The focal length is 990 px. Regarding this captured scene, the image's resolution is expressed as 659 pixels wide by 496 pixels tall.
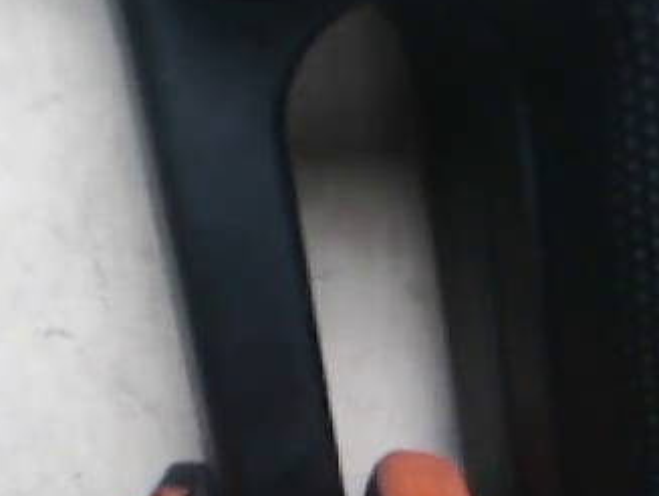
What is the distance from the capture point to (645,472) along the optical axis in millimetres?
105

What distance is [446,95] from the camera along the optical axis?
0.12 metres

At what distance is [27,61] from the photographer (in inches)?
4.63

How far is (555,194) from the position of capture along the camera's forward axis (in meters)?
0.10

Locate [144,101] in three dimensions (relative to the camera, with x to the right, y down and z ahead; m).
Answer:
(-0.017, -0.014, 0.092)

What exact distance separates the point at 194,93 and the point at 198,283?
18 millimetres

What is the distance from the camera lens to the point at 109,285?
0.410ft

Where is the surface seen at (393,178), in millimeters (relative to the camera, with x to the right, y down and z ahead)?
(8, -9, 131)

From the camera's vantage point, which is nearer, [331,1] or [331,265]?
[331,1]

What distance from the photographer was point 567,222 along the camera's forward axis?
0.332 ft

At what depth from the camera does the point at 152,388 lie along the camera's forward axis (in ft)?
0.42

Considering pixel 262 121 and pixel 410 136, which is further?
pixel 410 136

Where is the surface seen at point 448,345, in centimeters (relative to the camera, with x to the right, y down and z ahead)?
(1.6, 1.3, 13.6)

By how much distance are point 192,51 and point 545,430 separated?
2.24 inches

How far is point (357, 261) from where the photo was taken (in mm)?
132

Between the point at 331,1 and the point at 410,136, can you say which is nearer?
the point at 331,1

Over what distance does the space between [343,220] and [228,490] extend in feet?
0.14

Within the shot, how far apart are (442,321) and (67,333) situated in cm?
5.0

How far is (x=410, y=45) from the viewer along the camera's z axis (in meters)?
0.12

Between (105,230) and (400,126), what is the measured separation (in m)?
0.04
